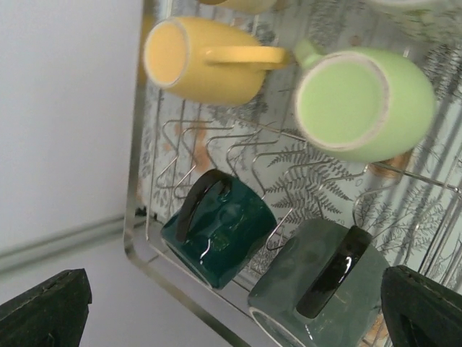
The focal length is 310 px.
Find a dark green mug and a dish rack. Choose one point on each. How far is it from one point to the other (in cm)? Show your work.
Dark green mug: pixel (214, 233), depth ≈ 27.5 cm
Dish rack: pixel (442, 209), depth ≈ 26.9 cm
Difference in the image plane ≈ 19.9 cm
Depth difference = 27.5 - 26.9 = 0.6 cm
Distance = sqrt(difference in the image plane^2 + depth difference^2) = sqrt(19.9^2 + 0.6^2) = 19.9 cm
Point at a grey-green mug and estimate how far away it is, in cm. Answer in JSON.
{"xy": [315, 294], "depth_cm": 20.8}
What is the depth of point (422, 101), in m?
0.196
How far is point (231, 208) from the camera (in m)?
0.283
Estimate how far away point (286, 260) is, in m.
0.245
